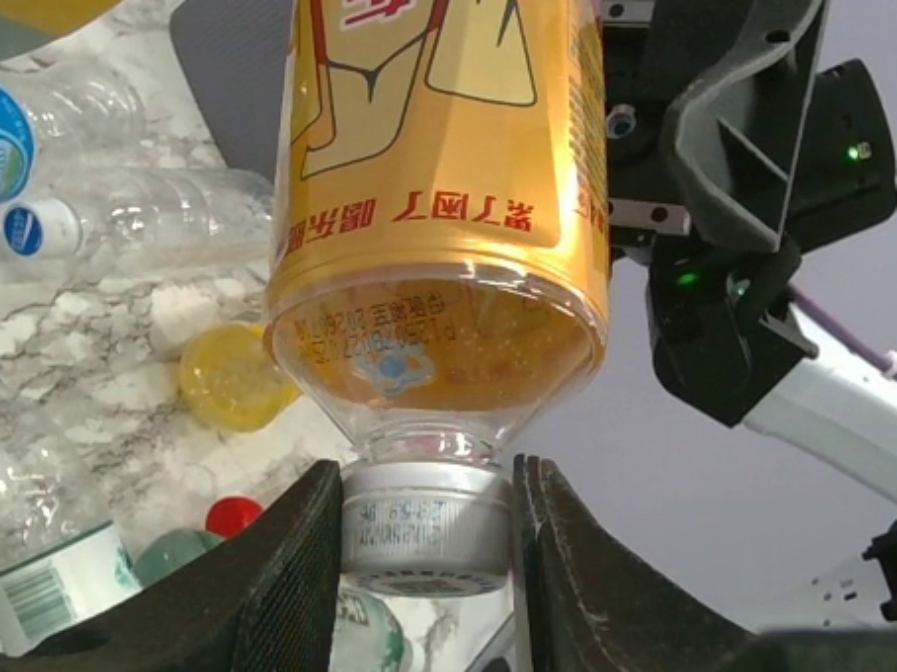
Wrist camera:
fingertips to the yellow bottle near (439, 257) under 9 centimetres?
yes
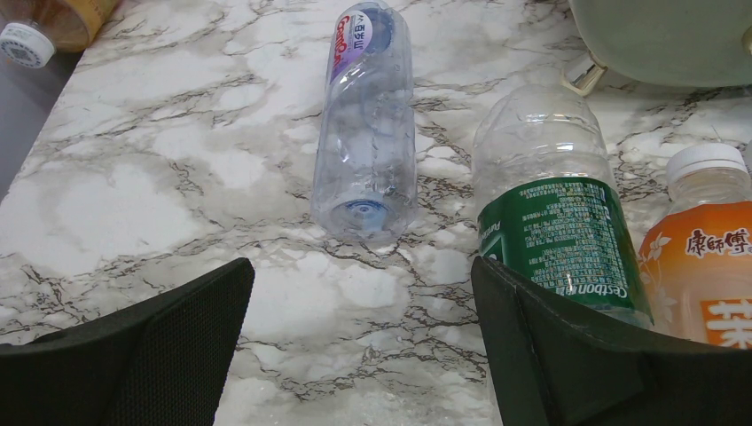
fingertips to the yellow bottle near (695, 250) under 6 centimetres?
no
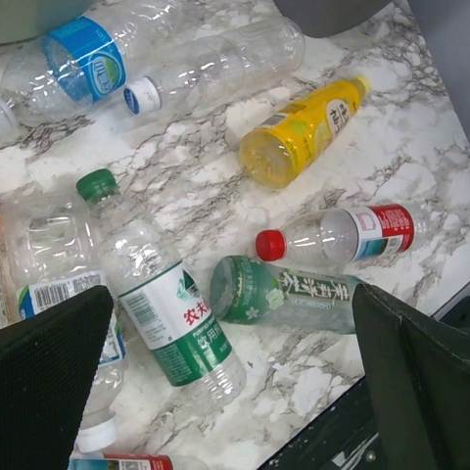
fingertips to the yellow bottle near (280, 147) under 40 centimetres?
yes
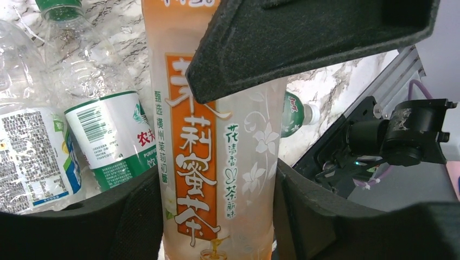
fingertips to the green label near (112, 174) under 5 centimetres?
no
